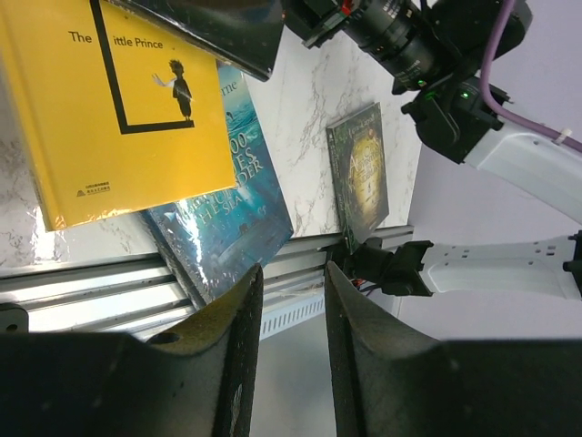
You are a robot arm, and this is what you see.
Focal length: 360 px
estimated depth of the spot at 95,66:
23.2 cm
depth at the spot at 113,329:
31.3 cm
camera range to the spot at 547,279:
41.1 cm
